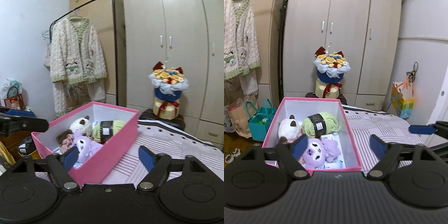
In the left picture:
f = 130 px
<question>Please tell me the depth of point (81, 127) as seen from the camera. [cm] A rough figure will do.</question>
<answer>approximately 41 cm</answer>
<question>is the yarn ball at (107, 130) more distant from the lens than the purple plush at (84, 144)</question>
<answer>yes</answer>
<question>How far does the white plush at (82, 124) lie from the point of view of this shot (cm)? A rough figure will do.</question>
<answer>approximately 41 cm</answer>
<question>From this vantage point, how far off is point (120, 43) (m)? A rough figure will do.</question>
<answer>approximately 1.21 m</answer>
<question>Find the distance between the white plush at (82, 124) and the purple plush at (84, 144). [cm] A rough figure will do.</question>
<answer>approximately 10 cm</answer>
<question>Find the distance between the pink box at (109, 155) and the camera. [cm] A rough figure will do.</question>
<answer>approximately 30 cm</answer>
